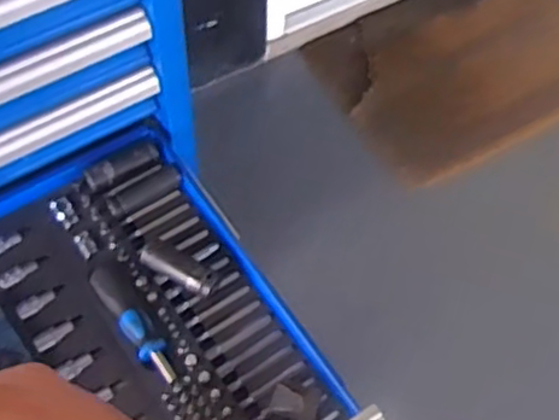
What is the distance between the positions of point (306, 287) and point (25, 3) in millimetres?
911

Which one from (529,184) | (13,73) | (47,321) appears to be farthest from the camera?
(529,184)

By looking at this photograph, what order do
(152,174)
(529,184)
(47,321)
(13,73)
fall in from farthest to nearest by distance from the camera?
(529,184) → (152,174) → (47,321) → (13,73)

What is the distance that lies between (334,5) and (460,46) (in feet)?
0.984

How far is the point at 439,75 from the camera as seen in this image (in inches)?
65.48

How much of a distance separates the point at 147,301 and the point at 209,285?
6.2cm

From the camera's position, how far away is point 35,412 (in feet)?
0.961

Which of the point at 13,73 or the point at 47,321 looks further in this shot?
the point at 47,321

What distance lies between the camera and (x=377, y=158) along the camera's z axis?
5.108 feet

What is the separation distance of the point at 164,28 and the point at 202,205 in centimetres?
19.3

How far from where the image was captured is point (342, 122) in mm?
1583

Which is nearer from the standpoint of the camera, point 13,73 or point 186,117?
point 13,73

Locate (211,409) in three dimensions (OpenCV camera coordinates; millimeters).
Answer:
(-62, 182, 700)

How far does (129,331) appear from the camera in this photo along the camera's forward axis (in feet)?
2.430

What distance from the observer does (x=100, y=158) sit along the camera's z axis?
83.6 cm

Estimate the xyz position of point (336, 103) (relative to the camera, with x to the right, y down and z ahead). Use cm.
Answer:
(12.0, -22.4, 159.6)

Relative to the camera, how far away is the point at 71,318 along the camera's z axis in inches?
29.94

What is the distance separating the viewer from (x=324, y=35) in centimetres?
168.1

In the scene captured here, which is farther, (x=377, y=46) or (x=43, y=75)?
(x=377, y=46)

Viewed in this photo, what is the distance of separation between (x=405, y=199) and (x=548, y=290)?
326mm

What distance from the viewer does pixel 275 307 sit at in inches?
30.30

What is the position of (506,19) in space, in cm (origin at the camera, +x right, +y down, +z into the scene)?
(52.0, -43.5, 172.7)

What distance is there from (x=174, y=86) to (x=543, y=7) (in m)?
1.228
